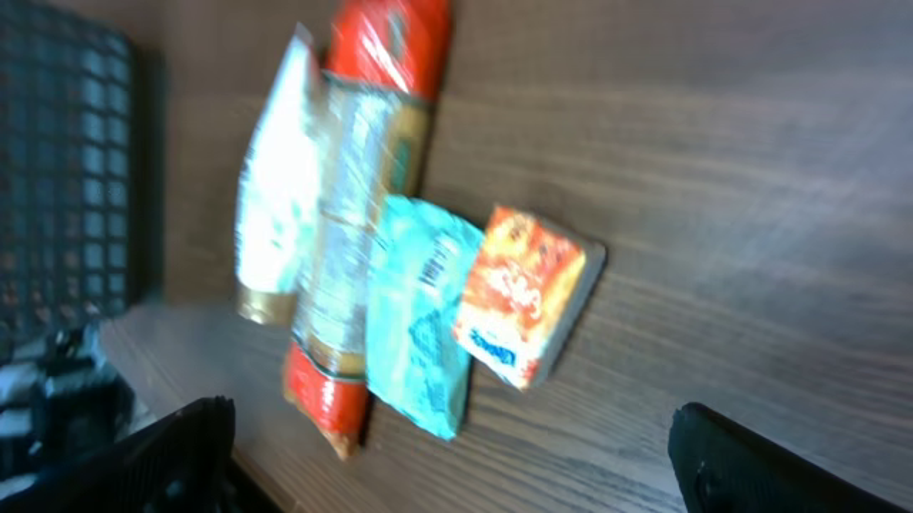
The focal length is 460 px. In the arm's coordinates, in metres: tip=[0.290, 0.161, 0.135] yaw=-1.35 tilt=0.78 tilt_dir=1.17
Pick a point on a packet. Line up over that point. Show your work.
Packet: at (537, 268)
Where the gripper would land: (651, 333)
Error right in the image ≈ -0.044 m
Error up in the image ≈ 0.028 m
Image right, in the arm's axes = (cos(yaw), sin(yaw)) = (cos(-1.35), sin(-1.35)) = (0.219, -0.976)
Image up, in the arm's axes = (-sin(yaw), cos(yaw)) = (0.976, 0.219)
Move = error right × image right + error up × image up = -0.044 × (0.219, -0.976) + 0.028 × (0.976, 0.219) = (0.018, 0.049) m
New position = tip + move = (0.290, 0.161) + (0.018, 0.049) = (0.308, 0.210) m
Length of the move = √(0.018² + 0.049²) = 0.052 m
Lined up to begin with (within 0.02 m)? 0.052 ≥ 0.02, so no
